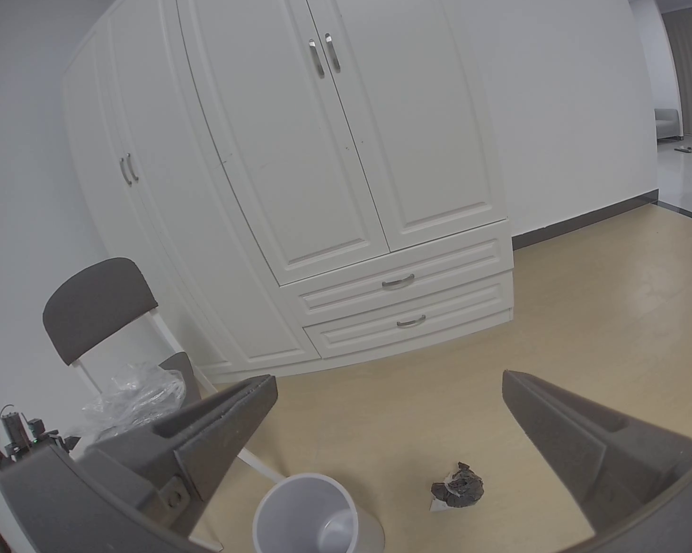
Tell me which of the spot at pixel (294, 85) and the spot at pixel (484, 260) is more distant from the lens. Answer: spot at pixel (484, 260)
Give me the depth of the spot at pixel (397, 188). Report lengths in millimetres. Roughly is fine. Leave out the unit. Answer: 658
What's the camera depth reading for the spot at pixel (460, 159) in millimetres? Roughly is fine. Leave out the unit. Answer: 590
Taking depth into account, what's the distance between the spot at pixel (397, 188) and the spot at pixel (460, 159) in millimetres? Roughly is fine. Leave out the unit. Answer: 201
From this vantage point, how far off is the spot at pixel (576, 352) in millimetres? Roughly is fine. Leave out the unit. Answer: 584
Depth reading at the spot at pixel (485, 114) in millimetres? Roughly is fine. Leave out the unit. Answer: 516
Distance of the spot at pixel (287, 142) from the lens in millimetres? Roughly is fine. Leave out the unit. Answer: 630
How far is the spot at pixel (287, 142) away from the spot at pixel (485, 114) in millimetres? Roughly is fine. Leave out the unit. Answer: 563
